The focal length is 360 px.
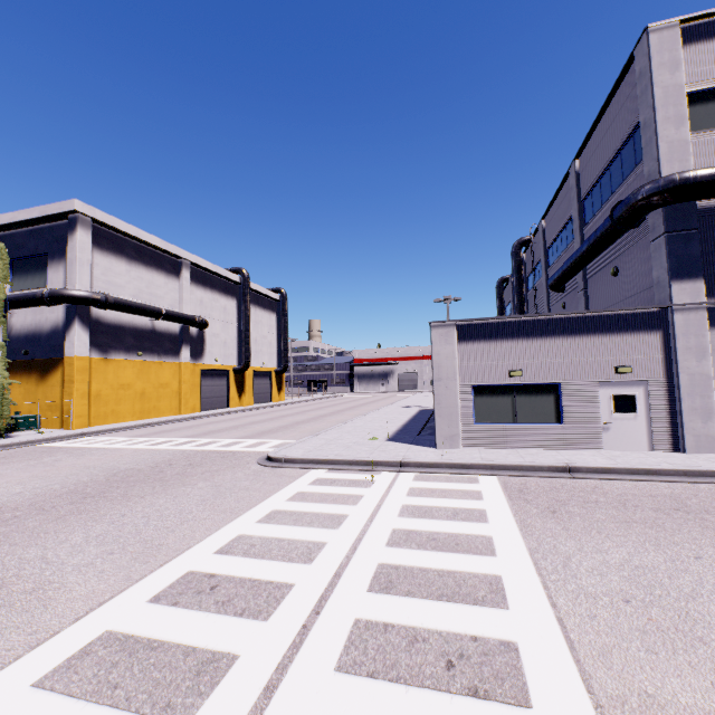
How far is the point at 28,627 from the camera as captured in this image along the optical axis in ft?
14.8

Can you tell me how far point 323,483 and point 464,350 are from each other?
7369mm

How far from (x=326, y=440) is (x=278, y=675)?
42.1 feet

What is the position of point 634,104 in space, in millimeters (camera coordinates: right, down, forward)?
(10979, -10048, 14195)

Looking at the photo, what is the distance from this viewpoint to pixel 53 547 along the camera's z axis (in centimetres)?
673

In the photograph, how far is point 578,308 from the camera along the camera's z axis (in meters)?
21.5

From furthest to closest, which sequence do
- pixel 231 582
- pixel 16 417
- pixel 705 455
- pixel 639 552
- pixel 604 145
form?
pixel 16 417, pixel 604 145, pixel 705 455, pixel 639 552, pixel 231 582

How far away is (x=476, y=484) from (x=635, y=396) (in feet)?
23.5

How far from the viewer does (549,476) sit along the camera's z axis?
10344 mm

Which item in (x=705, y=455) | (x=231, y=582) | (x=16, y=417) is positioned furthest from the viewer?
(x=16, y=417)

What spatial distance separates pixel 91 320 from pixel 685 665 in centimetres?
3242

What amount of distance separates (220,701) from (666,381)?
48.9 ft

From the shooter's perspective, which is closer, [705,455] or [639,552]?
[639,552]

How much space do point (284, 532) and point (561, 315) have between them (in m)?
11.9

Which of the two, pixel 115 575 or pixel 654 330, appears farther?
pixel 654 330

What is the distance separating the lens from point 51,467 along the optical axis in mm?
13742

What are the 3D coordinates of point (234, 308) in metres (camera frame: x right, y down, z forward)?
(-14.91, -5.87, 43.19)

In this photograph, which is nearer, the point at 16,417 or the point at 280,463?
the point at 280,463

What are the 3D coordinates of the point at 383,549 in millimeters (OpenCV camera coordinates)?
(462, 3373, 6293)

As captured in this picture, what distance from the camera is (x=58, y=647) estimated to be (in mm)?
4129

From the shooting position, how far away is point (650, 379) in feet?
40.3

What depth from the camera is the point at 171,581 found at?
17.9 ft

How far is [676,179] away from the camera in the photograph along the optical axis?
37.8 feet
